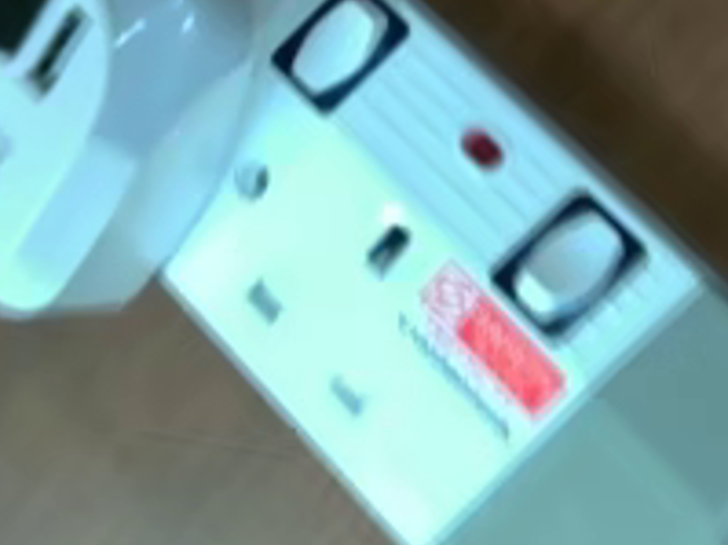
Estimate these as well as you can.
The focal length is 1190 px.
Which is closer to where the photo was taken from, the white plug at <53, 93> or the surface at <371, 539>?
white plug at <53, 93>
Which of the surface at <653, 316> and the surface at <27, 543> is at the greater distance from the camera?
surface at <27, 543>
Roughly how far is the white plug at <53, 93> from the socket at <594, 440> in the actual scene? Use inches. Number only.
3.9
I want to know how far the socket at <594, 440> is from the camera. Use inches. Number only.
7.2
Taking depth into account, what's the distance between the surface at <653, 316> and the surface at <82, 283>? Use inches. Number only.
3.6
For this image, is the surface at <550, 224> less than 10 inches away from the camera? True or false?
True.
